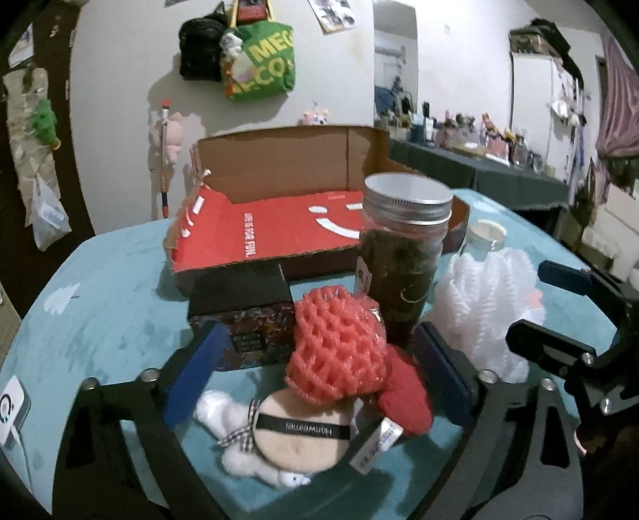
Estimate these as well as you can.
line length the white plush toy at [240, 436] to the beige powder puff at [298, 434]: 0.032 meters.
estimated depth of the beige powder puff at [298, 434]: 0.104 meters.
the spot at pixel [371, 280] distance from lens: 0.154 meters.
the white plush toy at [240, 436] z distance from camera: 0.101 meters.
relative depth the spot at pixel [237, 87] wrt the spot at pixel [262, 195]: 0.375 meters.
